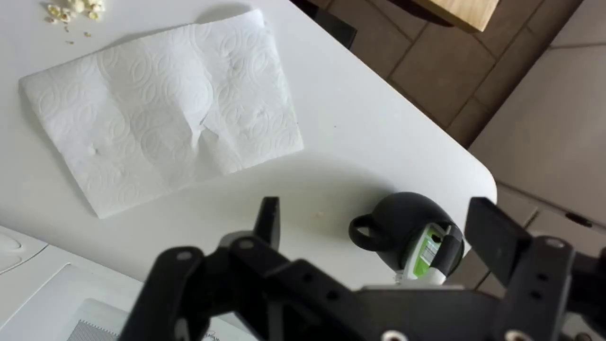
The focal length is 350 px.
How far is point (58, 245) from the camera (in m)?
0.430
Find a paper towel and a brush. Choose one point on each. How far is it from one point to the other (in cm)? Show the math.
Paper towel: pixel (161, 119), depth ≈ 40.9 cm
Brush: pixel (423, 255), depth ≈ 41.0 cm
Difference in the image plane ≈ 34.8 cm
Depth difference = 41.0 - 40.9 = 0.1 cm
Total distance = √(difference in the image plane² + depth difference²) = √(34.8² + 0.1²) = 34.8 cm
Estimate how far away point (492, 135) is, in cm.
124.1
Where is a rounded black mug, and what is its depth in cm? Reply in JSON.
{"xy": [403, 211], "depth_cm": 43.5}
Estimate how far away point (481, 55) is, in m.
1.251
